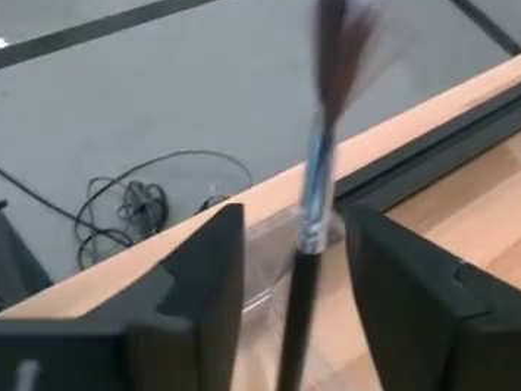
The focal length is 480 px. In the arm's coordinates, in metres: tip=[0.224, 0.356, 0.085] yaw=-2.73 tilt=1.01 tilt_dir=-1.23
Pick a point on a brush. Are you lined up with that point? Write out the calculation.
Brush: at (323, 194)
Spot straight below the gripper: (285, 264)
Offset right in the picture ~ 0.007 m
Offset up in the picture ~ 0.011 m
Picture right, in the arm's axes = (cos(yaw), sin(yaw)) = (cos(-2.73), sin(-2.73)) = (-0.916, -0.400)
Picture up, in the arm's axes = (-sin(yaw), cos(yaw)) = (0.400, -0.916)
Move = offset right * picture right + offset up * picture up = 0.007 * (-0.916, -0.400) + 0.011 * (0.400, -0.916) = (-0.002, -0.013) m
Target = tip + move = (0.224, 0.356) + (-0.002, -0.013) = (0.222, 0.343) m
Distance to move = sqrt((-0.002)**2 + (-0.013)**2) = 0.013 m
Lined up (within 0.02 m)? 0.013 < 0.02, so yes
